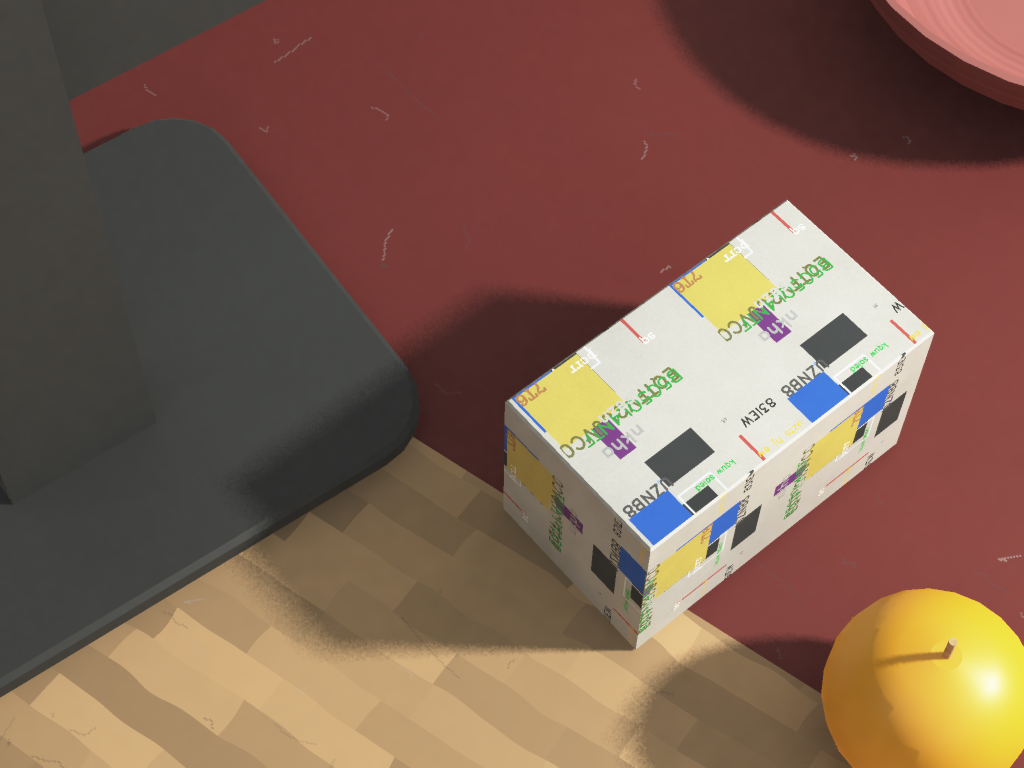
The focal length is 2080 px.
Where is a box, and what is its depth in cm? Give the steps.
Location: (710, 420)
Endpoints: (541, 548), (878, 282)
Span in the image = sqrt((878 - 541)^2 + (548 - 282)^2) = 429 px
True span ≈ 14.0 cm
Depth = focal length * true span / span in the image = 2080 * 14.0 / 429 = 67.9 cm
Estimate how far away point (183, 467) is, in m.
0.699
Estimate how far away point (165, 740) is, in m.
0.660
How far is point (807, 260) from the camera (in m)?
0.669
